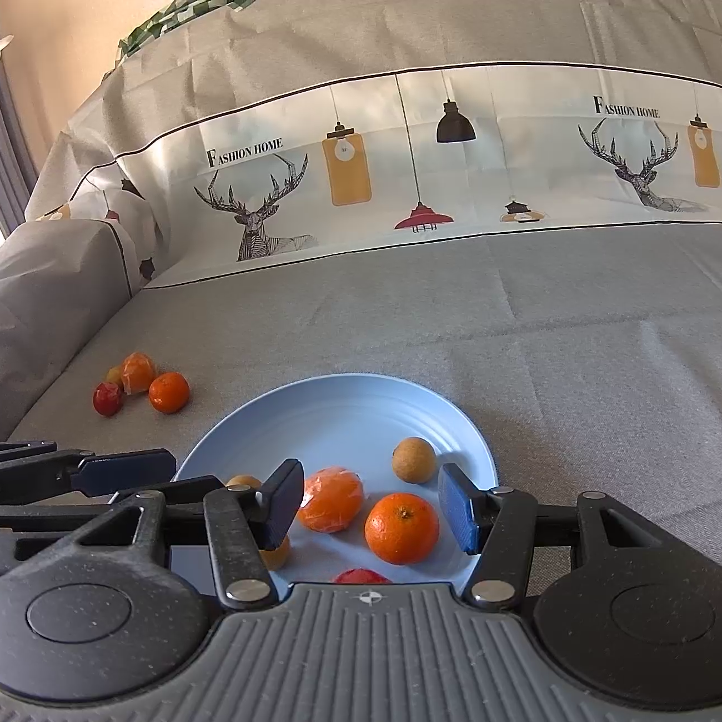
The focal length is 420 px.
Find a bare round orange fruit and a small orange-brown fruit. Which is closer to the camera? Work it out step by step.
Bare round orange fruit: pixel (401, 530), depth ≈ 19.2 cm
Small orange-brown fruit: pixel (414, 462), depth ≈ 23.6 cm
Comparison: 19.2 < 23.6
Closer: bare round orange fruit
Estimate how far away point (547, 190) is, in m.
0.54
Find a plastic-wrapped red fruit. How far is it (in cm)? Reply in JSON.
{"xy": [108, 394], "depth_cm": 34.9}
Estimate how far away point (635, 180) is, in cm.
51.0
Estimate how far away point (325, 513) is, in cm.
21.4
